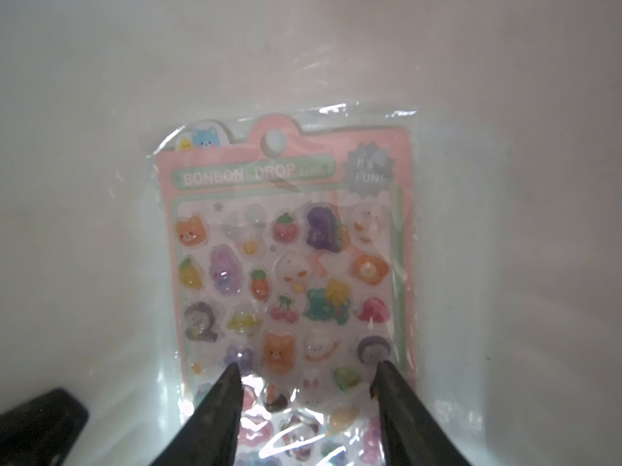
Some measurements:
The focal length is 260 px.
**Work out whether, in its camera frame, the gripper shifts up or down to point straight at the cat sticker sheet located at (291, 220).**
Up in the wrist-cam view.

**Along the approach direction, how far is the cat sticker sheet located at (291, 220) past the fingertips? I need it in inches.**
Still 1.1 in.

